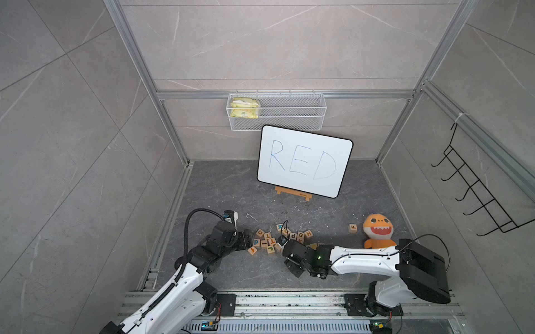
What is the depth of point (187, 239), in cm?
59.0
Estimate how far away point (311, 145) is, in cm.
91.4
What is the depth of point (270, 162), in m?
1.008
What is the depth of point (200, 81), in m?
0.910
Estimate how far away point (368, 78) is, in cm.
89.9
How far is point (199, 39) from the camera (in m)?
0.779
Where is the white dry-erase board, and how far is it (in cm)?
(291, 159), 98.1 cm
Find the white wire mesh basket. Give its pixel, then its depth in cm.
(249, 111), 88.8 cm
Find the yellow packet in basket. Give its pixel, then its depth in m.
(245, 108), 0.888 m
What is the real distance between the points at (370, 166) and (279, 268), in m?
0.807
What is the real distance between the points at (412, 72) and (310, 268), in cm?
91.7
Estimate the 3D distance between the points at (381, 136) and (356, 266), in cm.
86.4
